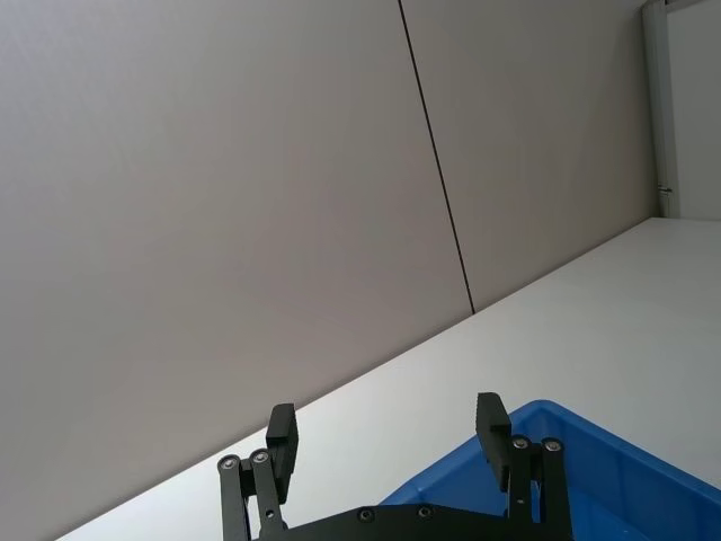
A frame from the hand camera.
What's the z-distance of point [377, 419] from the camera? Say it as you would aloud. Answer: forty-eight centimetres
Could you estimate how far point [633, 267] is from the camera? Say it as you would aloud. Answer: sixty-four centimetres
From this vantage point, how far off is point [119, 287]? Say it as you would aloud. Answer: forty-four centimetres
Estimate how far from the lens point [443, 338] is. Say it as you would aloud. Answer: sixty centimetres
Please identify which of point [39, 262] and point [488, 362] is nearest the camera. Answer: point [39, 262]
